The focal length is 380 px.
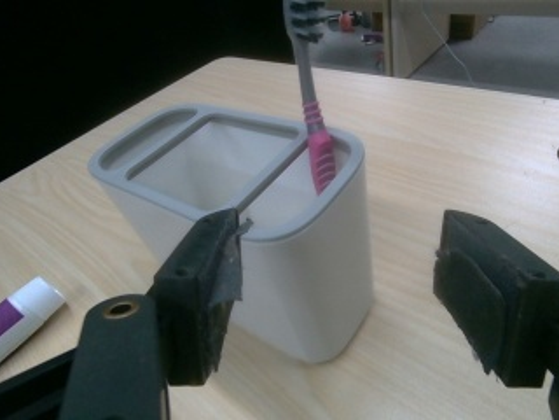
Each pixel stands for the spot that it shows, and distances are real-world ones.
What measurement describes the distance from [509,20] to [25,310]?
8.636 ft

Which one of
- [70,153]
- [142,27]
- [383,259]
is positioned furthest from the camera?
[142,27]

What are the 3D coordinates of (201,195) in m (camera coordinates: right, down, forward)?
(-0.052, -0.010, 0.261)

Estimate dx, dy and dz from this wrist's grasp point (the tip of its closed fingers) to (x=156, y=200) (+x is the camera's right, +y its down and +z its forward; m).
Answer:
(-0.072, -0.011, 0.064)

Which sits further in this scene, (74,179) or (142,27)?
(142,27)

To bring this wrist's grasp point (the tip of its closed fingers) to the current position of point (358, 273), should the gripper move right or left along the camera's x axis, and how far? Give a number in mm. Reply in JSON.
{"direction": "right", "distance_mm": 26}

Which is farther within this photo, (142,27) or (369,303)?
(142,27)

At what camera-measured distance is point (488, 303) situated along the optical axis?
0.073 metres

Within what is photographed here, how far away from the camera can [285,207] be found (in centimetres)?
20.8

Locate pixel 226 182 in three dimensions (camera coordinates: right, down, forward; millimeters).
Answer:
(-37, -19, 269)

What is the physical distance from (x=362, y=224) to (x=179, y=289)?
0.419 feet

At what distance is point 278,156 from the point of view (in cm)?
18.3

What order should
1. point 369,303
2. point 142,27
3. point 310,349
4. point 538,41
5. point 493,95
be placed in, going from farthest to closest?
point 538,41 → point 142,27 → point 493,95 → point 369,303 → point 310,349

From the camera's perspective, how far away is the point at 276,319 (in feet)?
0.633

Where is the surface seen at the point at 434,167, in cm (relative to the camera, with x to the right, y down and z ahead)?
(13.6, -3.8, 32.4)

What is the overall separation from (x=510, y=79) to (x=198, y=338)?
1991 mm

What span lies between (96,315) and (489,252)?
74 millimetres

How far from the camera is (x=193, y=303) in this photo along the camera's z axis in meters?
0.069

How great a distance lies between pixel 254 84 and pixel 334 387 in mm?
423

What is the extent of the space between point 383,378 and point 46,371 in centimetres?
18.3

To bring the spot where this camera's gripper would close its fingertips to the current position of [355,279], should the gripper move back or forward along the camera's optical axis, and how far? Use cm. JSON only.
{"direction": "forward", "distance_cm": 8.5}

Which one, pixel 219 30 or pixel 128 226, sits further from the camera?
pixel 219 30

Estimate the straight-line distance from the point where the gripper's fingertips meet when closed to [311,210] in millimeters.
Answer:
37

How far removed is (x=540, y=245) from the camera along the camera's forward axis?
24.3 cm

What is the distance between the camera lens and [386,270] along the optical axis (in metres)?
0.257

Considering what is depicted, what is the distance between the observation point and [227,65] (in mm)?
603

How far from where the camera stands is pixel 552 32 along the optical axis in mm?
1877
